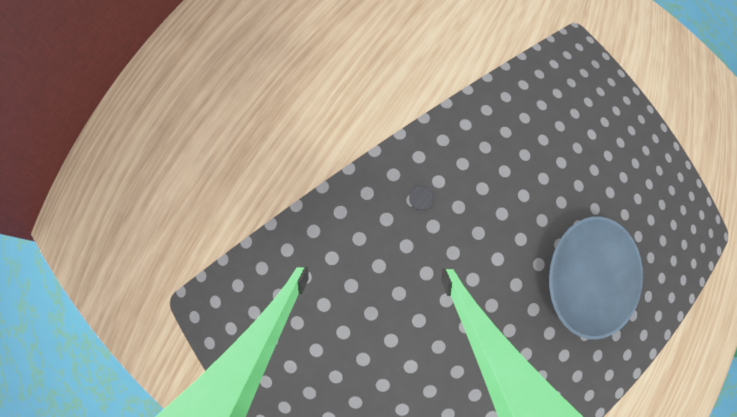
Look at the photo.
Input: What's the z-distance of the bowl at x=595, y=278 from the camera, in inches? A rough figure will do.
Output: about 11 inches
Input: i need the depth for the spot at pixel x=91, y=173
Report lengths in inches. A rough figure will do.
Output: about 13 inches
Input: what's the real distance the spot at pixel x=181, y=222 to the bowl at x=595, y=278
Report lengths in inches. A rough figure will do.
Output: about 17 inches
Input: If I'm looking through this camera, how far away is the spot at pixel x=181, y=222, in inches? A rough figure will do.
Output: about 12 inches
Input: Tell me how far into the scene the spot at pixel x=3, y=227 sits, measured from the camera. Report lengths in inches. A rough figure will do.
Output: about 11 inches
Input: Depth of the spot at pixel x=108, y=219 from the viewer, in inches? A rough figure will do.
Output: about 13 inches
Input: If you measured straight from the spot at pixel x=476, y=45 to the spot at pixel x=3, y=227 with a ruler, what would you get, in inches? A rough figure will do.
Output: about 27 inches
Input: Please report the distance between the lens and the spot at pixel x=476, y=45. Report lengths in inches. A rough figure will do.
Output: about 13 inches
